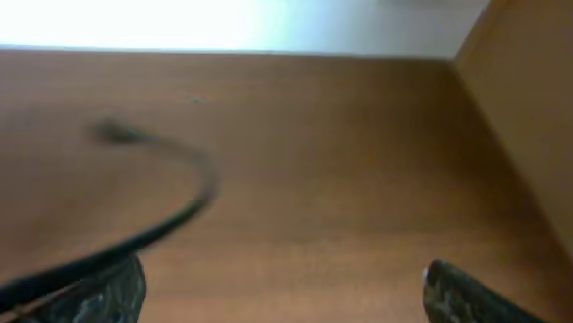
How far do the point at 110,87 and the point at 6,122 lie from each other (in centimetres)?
16.3

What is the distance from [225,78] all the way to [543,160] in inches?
23.35

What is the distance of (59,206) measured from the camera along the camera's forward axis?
45.5 cm

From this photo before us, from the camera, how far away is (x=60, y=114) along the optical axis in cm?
54.0

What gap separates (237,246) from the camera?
0.46m

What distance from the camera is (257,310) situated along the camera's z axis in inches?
16.34

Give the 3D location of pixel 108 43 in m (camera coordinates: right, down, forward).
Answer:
(-0.345, -0.229, 0.628)

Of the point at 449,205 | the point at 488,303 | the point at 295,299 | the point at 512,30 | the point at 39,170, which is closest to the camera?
the point at 488,303

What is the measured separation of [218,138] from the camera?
0.56m

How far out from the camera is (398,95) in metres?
0.68

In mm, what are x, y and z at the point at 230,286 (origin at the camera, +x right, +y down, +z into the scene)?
(-72, 161, 427)

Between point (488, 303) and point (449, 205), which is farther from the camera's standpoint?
point (449, 205)

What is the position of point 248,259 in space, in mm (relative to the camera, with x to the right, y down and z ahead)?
(-52, 133, 449)

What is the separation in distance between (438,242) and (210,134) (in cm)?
40.4

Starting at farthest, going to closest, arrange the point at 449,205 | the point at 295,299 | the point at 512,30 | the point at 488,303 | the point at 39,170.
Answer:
1. the point at 512,30
2. the point at 449,205
3. the point at 39,170
4. the point at 295,299
5. the point at 488,303

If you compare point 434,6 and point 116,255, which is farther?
point 434,6

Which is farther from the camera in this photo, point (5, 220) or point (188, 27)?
point (188, 27)

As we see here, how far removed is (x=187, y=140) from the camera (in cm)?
54.6

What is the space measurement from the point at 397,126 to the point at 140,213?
475mm

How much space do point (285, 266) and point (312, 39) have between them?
0.47m

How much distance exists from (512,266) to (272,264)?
36.7cm

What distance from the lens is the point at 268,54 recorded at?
70.0 centimetres

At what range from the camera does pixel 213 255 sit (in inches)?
17.56
